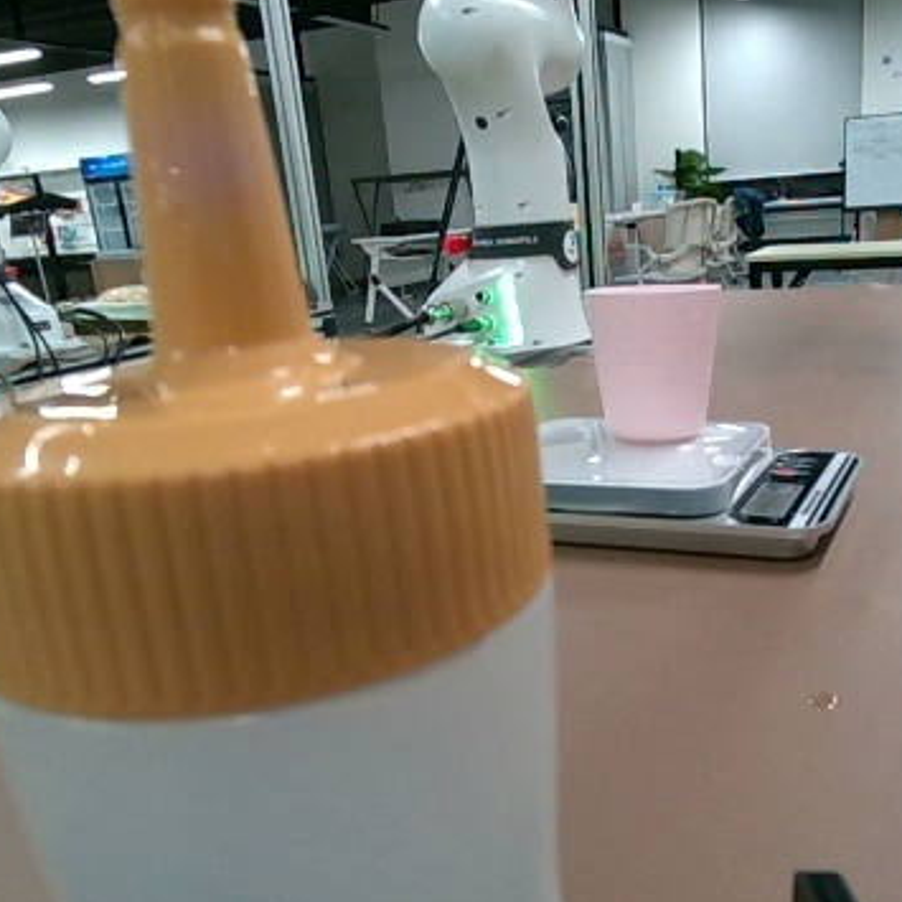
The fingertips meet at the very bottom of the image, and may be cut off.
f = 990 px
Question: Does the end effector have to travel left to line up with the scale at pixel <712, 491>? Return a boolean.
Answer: false

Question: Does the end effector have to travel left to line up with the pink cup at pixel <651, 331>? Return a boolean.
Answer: false

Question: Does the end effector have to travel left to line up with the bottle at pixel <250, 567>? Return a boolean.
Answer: true

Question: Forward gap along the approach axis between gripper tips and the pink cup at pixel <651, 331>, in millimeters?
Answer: 390 millimeters

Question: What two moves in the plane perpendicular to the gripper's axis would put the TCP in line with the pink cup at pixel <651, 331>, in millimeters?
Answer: right: 53 millimeters and up: 125 millimeters

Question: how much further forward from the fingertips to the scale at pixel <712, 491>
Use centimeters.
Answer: 32.2 centimeters

